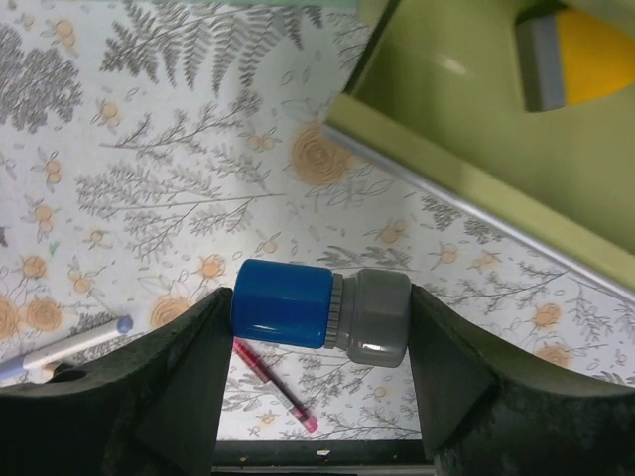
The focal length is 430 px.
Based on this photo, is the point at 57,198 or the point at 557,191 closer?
the point at 557,191

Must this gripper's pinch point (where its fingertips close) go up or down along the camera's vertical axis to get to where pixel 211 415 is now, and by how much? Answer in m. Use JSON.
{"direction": "down", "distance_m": 0.029}

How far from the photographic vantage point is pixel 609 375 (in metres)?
0.338

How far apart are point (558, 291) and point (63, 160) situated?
383 millimetres

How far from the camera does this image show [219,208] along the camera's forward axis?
31.8cm

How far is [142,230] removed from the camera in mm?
323

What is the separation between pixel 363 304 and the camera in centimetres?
13.5

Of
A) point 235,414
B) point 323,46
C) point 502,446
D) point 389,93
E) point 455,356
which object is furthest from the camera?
point 235,414

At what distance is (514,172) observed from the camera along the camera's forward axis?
0.230 m

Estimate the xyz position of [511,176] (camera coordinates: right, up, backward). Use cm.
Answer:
(10.5, 3.3, -23.0)

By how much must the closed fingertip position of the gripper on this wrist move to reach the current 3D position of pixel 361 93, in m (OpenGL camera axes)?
(0.023, 0.096, -0.077)

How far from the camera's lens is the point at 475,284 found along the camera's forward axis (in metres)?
0.325

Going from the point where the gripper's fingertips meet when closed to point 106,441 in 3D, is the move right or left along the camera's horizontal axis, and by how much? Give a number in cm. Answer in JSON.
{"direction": "left", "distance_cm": 3.1}

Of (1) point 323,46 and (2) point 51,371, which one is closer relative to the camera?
(1) point 323,46

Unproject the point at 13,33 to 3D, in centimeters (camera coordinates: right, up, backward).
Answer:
(-21.0, 14.1, -29.7)

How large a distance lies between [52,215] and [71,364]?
12.3cm

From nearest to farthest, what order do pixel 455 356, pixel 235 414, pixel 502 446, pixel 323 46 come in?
pixel 502 446, pixel 455 356, pixel 323 46, pixel 235 414

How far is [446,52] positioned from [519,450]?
8.15 inches

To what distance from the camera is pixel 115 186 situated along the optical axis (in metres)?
0.317

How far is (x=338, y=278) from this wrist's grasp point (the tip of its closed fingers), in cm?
1.2

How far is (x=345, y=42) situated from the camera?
0.959 ft

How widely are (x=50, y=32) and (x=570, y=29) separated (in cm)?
32.0

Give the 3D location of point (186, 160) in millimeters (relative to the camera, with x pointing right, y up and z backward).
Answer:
(-95, 56, -312)

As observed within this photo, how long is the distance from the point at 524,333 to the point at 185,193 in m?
0.282

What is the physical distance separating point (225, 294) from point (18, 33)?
288 millimetres

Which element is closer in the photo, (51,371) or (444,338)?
(444,338)

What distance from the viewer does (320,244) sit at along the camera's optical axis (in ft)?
1.056
